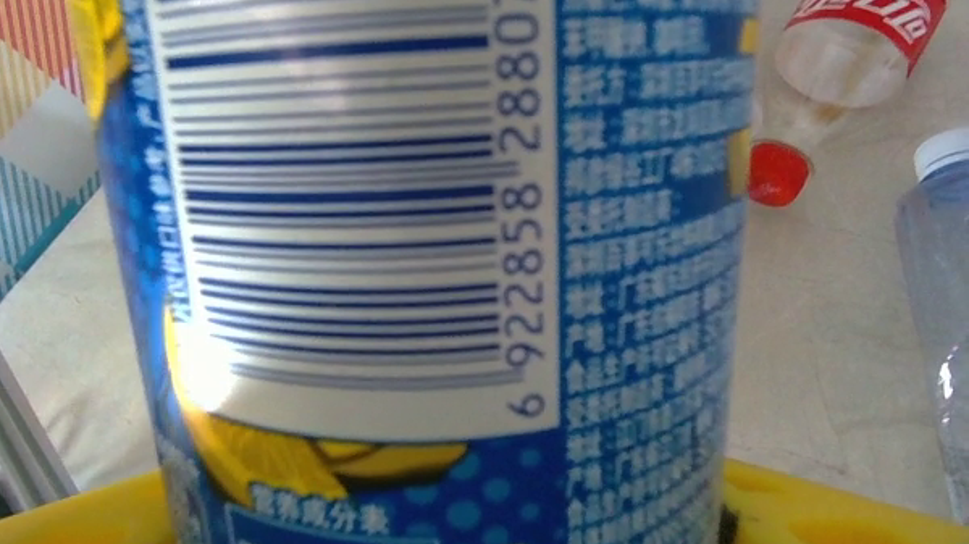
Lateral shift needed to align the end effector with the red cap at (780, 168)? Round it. I need to move sideways to line up with the red cap at (780, 168), and the move is 15 centimeters right.
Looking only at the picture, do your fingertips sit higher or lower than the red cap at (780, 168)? The fingertips are lower in the picture.
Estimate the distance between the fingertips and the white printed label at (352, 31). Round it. Straight-line range from the fingertips to the white printed label: 7 centimeters.
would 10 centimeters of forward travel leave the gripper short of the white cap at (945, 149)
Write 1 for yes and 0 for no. 1
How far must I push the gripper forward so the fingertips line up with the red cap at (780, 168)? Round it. The gripper's remaining advance to be level with the red cap at (780, 168) is 21 centimeters.
